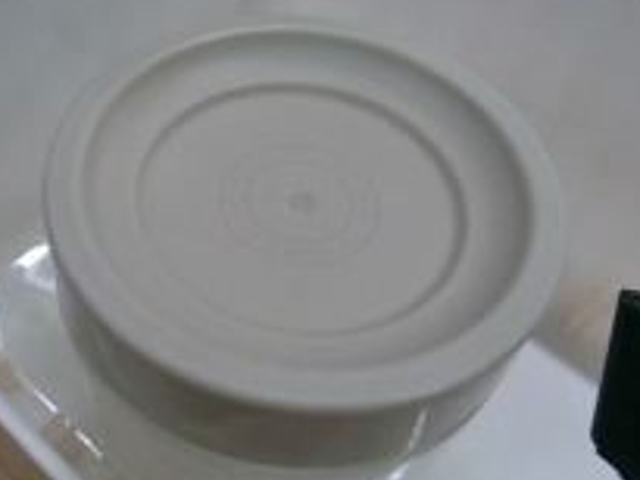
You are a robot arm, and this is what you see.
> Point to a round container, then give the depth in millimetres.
(x=301, y=269), 100 millimetres
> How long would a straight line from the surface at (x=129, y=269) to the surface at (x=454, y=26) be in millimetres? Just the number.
121
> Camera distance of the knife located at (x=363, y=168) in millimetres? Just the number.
not visible
